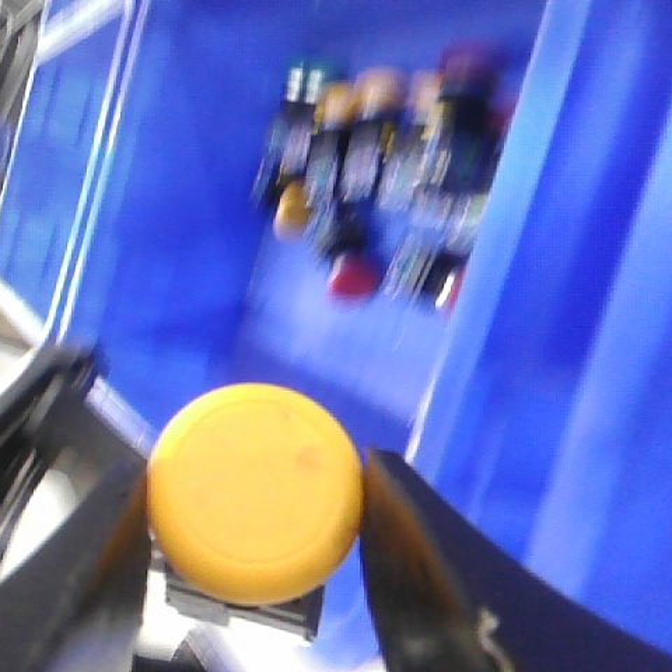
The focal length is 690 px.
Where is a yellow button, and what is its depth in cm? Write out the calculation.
Position in the image: (254, 476)
Opposite edges: (254, 384), (254, 604)
Apparent size = 604 − 384 = 220 px
Physical size ≈ 3.7 cm
Distance = focal length × physical size ÷ apparent size = 690 × 3.7 ÷ 220 = 11.6 cm
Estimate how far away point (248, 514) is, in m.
0.113
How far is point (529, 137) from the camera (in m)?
0.214
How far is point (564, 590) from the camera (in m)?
0.178
